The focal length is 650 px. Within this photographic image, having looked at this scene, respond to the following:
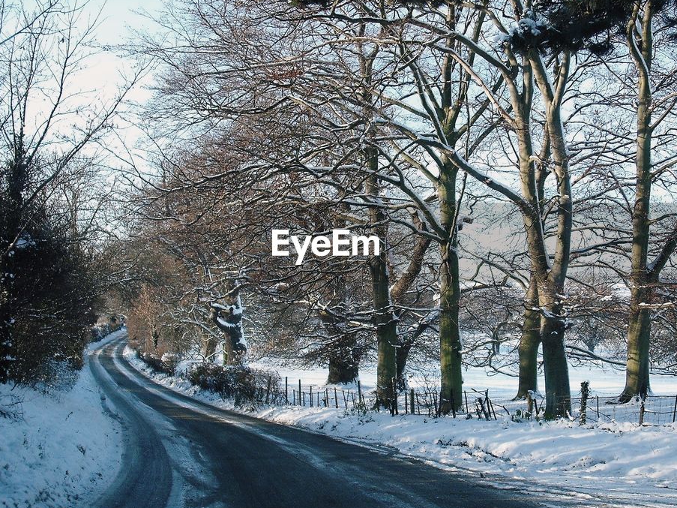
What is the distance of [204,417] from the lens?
22.8 meters

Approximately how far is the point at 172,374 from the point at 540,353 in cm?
2767

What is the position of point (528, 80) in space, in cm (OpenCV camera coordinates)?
(469, -427, 1562)

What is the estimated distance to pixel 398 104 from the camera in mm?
16597

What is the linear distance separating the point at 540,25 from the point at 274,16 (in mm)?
5362

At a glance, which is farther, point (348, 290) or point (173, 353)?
point (173, 353)

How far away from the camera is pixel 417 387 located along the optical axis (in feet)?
110

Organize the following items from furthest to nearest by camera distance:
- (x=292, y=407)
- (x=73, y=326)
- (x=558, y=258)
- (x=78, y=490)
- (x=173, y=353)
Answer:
(x=173, y=353), (x=292, y=407), (x=73, y=326), (x=558, y=258), (x=78, y=490)

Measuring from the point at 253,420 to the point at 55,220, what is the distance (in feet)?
32.4

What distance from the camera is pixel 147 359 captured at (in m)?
60.8

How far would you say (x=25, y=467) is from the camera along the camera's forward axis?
28.2 feet

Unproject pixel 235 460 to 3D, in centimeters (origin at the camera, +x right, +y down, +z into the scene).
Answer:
(-189, 380, 1224)

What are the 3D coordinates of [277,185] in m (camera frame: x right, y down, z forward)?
(-1.57, -1.76, 16.92)

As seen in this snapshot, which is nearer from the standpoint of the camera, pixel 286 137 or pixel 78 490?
pixel 78 490

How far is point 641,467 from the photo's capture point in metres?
9.93

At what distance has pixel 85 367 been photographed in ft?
158

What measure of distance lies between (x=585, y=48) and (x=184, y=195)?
11.2m

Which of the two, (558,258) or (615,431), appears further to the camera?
(558,258)

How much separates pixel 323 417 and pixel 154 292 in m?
29.5

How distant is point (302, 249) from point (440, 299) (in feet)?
14.5

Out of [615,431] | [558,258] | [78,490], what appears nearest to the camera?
[78,490]

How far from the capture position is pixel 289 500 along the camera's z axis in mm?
8280

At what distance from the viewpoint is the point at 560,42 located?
383 inches
